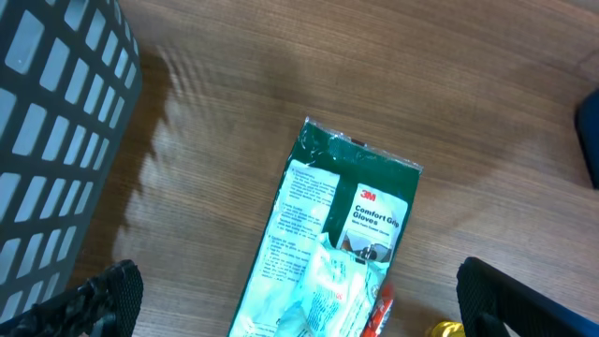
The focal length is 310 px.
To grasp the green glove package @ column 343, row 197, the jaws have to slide right.
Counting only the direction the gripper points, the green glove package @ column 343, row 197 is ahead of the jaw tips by 18.7 centimeters.
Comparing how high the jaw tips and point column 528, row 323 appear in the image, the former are higher.
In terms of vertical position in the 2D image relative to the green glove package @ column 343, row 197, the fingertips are further down.
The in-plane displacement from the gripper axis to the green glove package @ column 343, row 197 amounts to 4.3 centimeters right and 8.6 centimeters down.
